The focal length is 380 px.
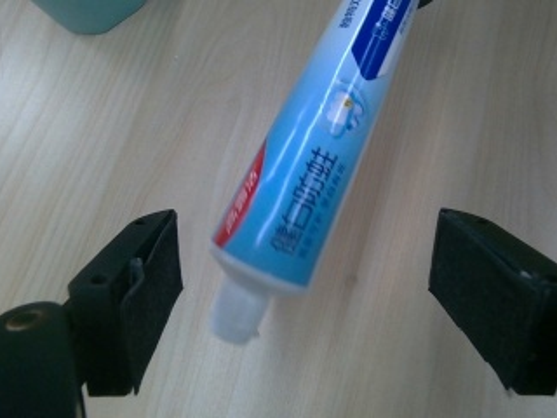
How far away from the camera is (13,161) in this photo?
22.3 centimetres

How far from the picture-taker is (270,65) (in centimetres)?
21.5

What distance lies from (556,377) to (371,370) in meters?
0.110

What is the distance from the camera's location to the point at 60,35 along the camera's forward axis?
9.51 inches

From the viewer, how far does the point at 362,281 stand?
18.1 cm

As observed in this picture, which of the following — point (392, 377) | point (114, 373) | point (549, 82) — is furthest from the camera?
point (549, 82)

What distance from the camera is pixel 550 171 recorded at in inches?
7.09

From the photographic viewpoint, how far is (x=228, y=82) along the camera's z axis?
0.216 meters

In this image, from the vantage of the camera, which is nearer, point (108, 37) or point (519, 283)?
point (519, 283)

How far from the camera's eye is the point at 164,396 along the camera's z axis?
0.180 metres

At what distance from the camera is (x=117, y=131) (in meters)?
0.218

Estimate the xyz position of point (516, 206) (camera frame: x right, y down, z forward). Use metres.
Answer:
(0.111, -0.001, 0.178)

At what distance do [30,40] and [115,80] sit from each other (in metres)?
0.074

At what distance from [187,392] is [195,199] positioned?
0.096m

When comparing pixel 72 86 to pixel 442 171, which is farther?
pixel 72 86

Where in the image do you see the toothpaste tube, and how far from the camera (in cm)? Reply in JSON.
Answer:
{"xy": [310, 166], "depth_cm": 11.0}

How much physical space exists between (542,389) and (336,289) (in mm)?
112

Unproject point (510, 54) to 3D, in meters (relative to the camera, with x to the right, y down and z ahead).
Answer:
(0.120, -0.080, 0.197)
